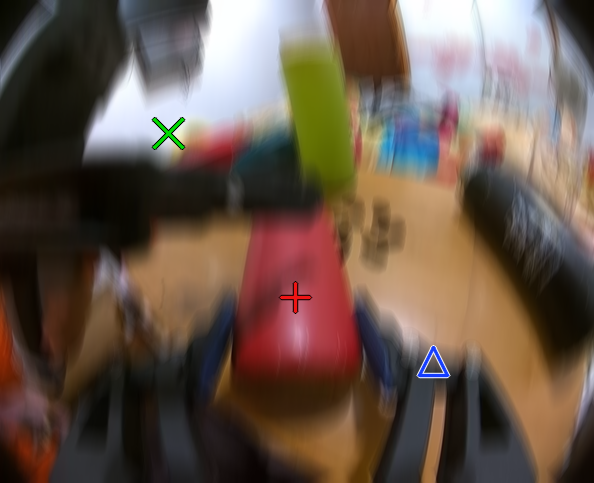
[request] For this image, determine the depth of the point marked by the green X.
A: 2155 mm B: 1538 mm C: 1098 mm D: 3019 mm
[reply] C
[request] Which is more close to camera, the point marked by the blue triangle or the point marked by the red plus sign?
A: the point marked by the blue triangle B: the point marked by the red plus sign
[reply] A
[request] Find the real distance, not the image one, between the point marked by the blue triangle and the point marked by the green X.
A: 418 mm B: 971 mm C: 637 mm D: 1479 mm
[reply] D
